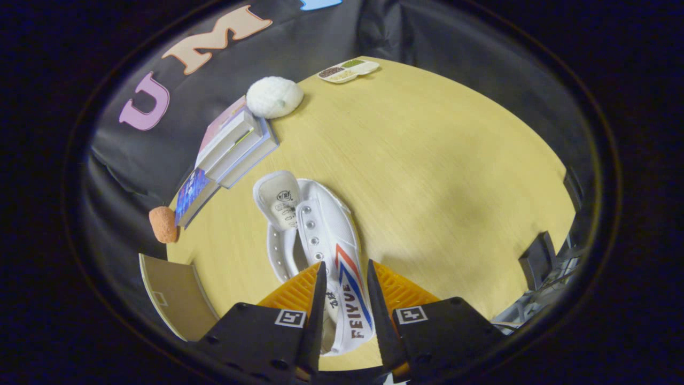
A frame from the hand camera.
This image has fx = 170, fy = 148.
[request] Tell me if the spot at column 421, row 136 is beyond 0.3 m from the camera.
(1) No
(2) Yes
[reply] 1
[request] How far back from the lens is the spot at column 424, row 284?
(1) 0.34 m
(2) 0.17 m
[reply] 2
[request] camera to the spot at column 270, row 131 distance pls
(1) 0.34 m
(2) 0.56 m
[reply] 1
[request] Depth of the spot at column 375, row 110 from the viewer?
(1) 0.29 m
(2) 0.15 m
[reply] 1
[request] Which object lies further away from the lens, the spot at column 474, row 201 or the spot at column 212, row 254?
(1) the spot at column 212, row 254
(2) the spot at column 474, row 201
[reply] 1
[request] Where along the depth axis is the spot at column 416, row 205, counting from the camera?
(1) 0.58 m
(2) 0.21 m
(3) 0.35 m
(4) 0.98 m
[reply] 2
